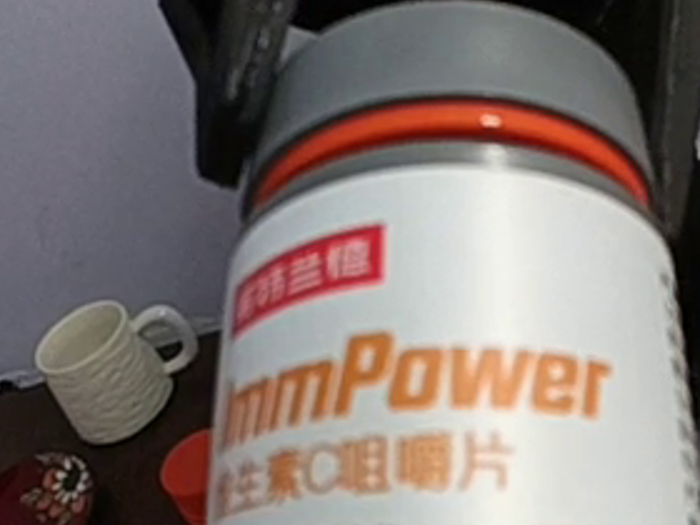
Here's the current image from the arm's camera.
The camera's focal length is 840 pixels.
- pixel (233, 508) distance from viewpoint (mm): 72
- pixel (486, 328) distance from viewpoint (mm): 68
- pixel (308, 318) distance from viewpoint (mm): 74
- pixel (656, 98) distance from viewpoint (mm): 115
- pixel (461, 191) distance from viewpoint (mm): 75
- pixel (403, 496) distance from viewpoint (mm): 63
